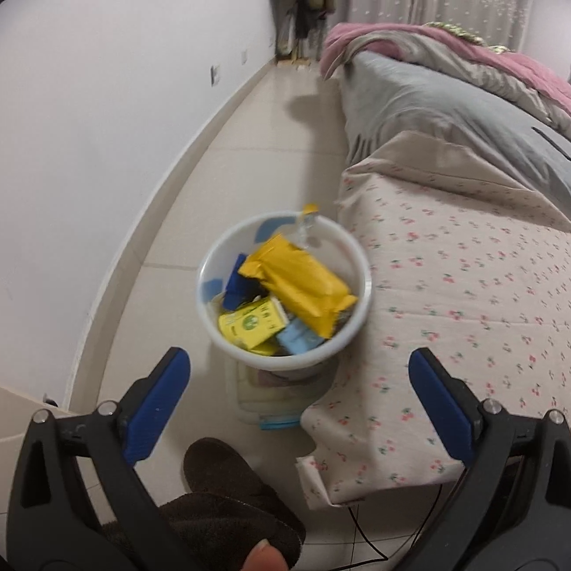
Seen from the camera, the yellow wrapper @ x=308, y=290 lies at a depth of twenty-six centimetres.
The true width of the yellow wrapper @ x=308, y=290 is six centimetres.
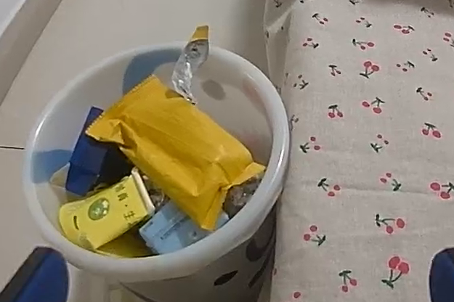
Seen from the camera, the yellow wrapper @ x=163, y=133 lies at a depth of twenty-eight centimetres.
